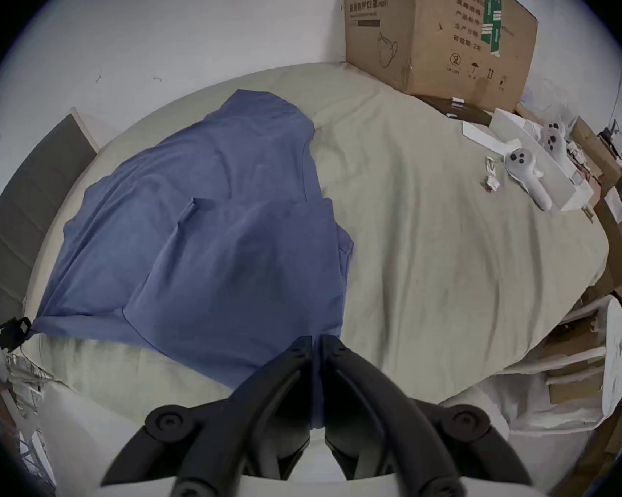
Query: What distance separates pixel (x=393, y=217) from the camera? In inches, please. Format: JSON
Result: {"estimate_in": 7.8}
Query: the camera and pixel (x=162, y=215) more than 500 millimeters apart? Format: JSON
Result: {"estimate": false}
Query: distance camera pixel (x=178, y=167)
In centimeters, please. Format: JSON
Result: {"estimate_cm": 29.0}
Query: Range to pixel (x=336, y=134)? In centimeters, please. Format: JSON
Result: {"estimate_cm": 29.2}
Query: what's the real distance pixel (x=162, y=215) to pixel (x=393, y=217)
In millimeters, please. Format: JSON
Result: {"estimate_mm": 289}
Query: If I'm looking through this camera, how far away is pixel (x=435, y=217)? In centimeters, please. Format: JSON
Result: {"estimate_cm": 19.5}
